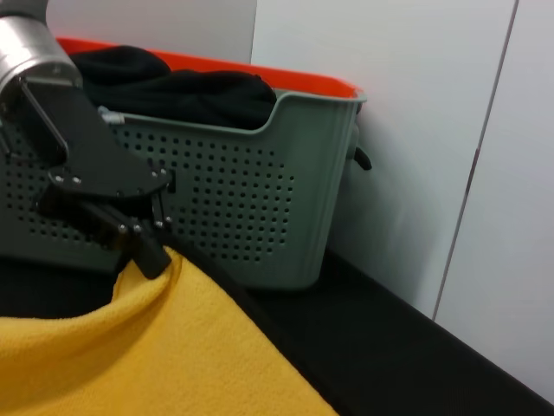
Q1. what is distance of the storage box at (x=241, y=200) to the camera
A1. 0.463m.

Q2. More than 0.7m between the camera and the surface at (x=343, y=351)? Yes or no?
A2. No.

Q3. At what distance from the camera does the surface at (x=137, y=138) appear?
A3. 0.438m.

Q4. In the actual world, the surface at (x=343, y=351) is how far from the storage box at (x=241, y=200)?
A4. 0.157m.

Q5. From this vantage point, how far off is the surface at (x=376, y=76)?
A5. 0.610m.

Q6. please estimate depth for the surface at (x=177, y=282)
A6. 0.316m.

